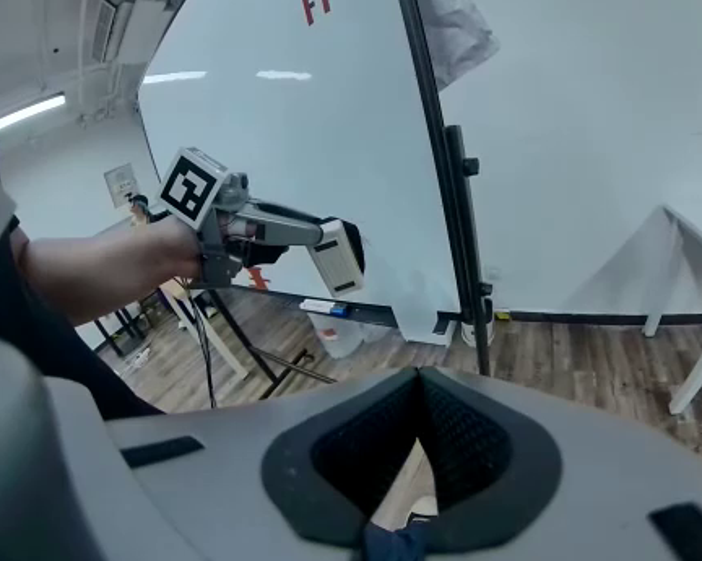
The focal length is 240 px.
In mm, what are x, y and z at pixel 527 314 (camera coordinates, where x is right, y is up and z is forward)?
(1050, -238, 1241)

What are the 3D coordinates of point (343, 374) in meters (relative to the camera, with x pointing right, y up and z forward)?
(-0.059, -0.589, 1.535)

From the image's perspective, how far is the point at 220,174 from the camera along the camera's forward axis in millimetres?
241

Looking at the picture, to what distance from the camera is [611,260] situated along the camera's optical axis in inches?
30.90

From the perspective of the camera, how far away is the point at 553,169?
0.77m

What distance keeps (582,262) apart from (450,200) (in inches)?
46.21

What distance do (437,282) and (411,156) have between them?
0.21m

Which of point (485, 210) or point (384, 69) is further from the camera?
point (485, 210)

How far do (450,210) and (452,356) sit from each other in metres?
1.23

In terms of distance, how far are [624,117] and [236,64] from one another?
4.455 ft

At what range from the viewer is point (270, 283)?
2.522 feet

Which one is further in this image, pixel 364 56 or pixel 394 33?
pixel 364 56

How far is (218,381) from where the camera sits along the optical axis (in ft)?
6.18

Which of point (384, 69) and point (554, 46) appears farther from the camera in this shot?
point (554, 46)

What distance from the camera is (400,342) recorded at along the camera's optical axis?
157.6 cm

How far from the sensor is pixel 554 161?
750mm

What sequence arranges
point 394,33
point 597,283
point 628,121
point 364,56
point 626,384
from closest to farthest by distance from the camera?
1. point 394,33
2. point 364,56
3. point 628,121
4. point 626,384
5. point 597,283

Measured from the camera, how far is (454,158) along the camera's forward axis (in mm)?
271

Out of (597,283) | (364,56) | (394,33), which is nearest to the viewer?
(394,33)

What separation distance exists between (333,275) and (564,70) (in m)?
1.20

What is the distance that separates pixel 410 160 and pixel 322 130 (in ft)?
0.54

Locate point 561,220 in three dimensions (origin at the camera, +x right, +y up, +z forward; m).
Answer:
(0.984, 0.271, 0.862)

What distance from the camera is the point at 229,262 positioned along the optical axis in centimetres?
30.3
